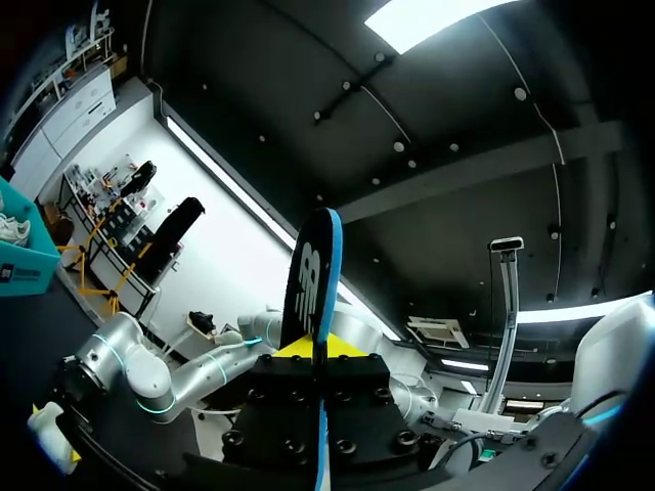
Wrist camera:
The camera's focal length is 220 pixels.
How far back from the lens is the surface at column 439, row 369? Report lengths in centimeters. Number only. 427.1
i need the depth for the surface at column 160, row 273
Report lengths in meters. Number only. 1.977
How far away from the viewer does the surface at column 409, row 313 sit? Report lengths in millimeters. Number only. 3999
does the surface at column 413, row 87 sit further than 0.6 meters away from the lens Yes.
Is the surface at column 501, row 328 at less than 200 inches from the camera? Yes.
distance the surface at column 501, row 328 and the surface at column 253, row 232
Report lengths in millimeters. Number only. 4591
